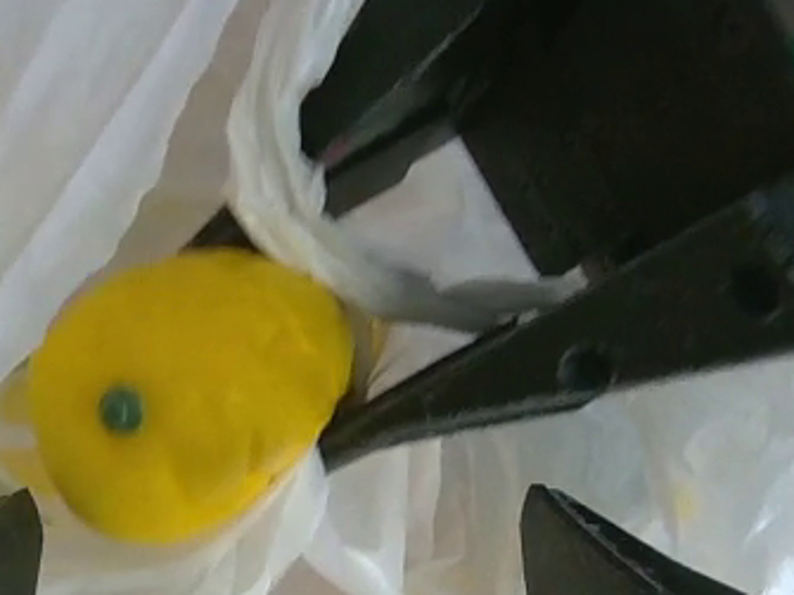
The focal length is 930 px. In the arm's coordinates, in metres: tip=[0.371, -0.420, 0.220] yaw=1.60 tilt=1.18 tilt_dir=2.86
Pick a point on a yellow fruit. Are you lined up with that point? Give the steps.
Yellow fruit: pixel (188, 380)
Going straight down, the gripper lands at: (222, 516)
Gap right in the picture: about -0.016 m
Gap up in the picture: about 0.019 m
Picture right, in the arm's axes = (cos(yaw), sin(yaw)) = (cos(1.60), sin(1.60)) = (-0.029, 1.000)
Picture up, in the arm's axes = (-sin(yaw), cos(yaw)) = (-1.000, -0.029)
Move = gap right * picture right + gap up * picture up = -0.016 * (-0.029, 1.000) + 0.019 * (-1.000, -0.029) = (-0.019, -0.017) m
Goal = tip + move = (0.371, -0.420) + (-0.019, -0.017) = (0.352, -0.437) m
Length of the move = sqrt((-0.019)^2 + (-0.017)^2) = 0.025 m
Lined up (within 0.02 m)? 0.025 >= 0.02, so no
